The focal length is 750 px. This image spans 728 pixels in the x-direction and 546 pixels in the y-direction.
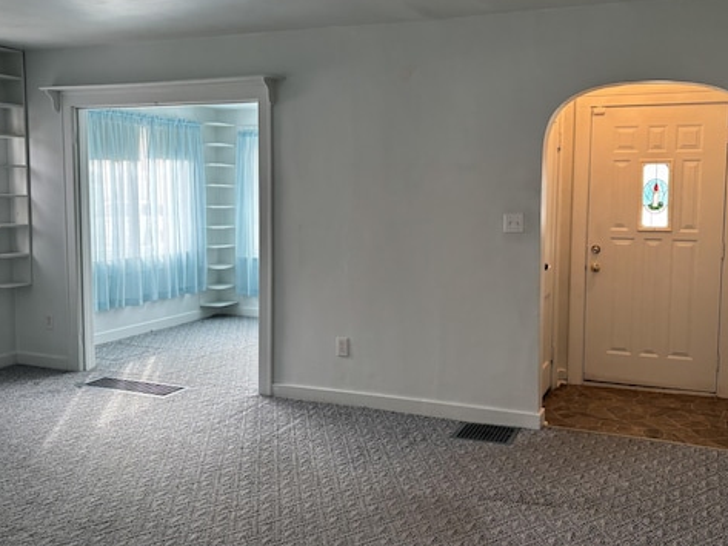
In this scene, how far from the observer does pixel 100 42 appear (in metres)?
5.22

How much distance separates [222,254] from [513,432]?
488cm

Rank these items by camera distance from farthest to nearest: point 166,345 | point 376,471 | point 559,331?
point 166,345 > point 559,331 > point 376,471

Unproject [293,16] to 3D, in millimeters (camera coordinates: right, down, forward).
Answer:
(-411, -1494, 4303)

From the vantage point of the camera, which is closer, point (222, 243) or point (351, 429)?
point (351, 429)

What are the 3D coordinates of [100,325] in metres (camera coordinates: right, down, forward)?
(-2.39, 0.47, 6.87)

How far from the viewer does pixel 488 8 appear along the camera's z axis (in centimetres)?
409

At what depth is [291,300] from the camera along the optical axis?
4953 mm

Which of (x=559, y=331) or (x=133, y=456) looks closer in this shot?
(x=133, y=456)

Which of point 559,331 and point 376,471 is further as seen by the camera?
point 559,331

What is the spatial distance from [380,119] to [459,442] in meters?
1.98

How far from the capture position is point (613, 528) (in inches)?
122

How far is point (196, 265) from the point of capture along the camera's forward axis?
7902mm

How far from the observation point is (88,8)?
4160 mm

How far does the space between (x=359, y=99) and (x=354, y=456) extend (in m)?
2.14

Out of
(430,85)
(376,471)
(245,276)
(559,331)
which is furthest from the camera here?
(245,276)

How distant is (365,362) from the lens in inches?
189

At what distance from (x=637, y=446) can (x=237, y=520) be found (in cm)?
220

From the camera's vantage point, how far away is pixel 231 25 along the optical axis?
459 cm

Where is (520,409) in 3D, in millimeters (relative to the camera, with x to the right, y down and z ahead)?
(926, 806, 4398)

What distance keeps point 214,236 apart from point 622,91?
4.73 meters

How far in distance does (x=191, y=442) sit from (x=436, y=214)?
1918 millimetres

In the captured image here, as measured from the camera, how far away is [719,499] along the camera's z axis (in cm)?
337
